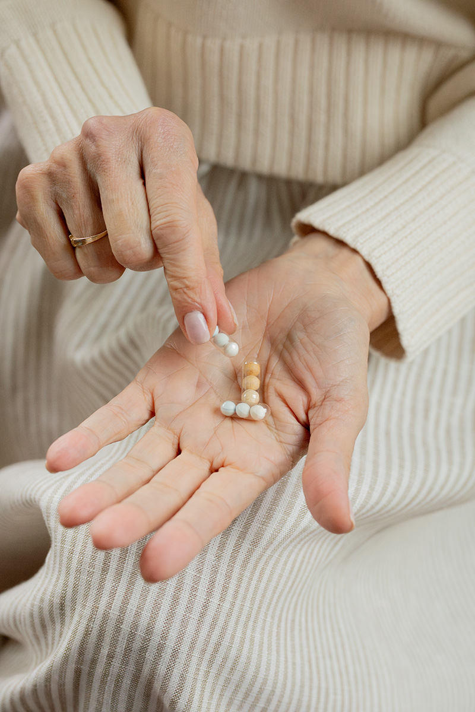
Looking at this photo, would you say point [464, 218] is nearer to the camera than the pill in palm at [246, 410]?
no
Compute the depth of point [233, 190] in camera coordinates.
43.5 cm
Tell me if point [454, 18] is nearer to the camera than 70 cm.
yes
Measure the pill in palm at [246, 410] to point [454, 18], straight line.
23.8 cm
